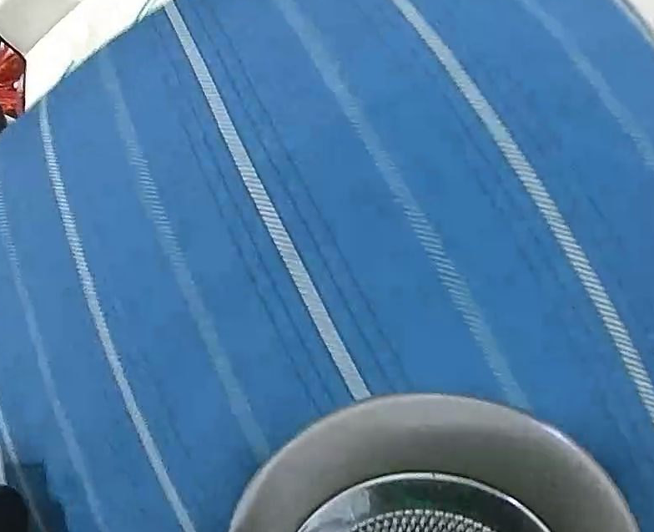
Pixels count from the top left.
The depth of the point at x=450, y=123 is 140 millimetres.
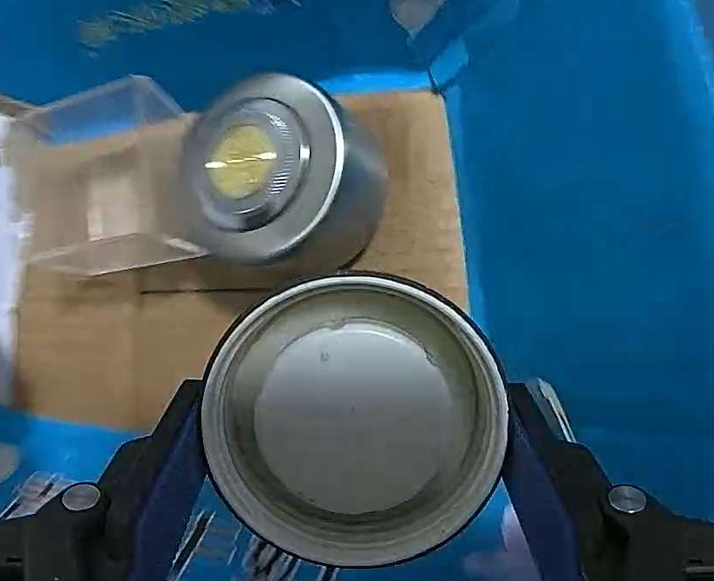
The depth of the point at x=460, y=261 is 221 millimetres.
